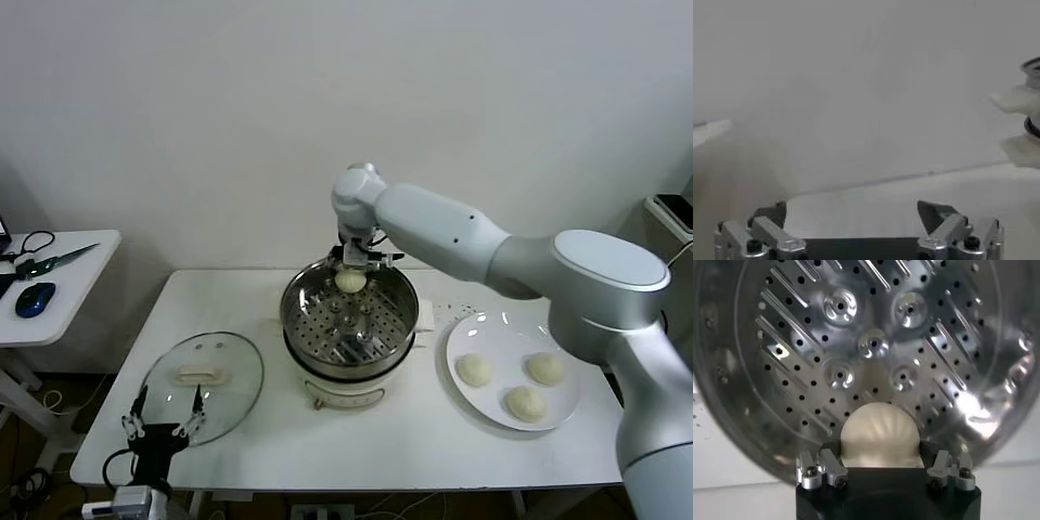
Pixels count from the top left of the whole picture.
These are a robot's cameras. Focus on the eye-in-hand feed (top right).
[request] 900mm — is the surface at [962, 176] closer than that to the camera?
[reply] yes
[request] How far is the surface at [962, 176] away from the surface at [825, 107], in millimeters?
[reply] approx 311mm
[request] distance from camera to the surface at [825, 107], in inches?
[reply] I'd say 27.6in.
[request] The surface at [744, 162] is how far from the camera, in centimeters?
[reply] It's about 74.1cm away.
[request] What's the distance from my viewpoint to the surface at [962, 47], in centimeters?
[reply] Approximately 65.8cm.
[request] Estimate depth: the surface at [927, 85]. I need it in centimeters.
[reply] 67.7cm from the camera.
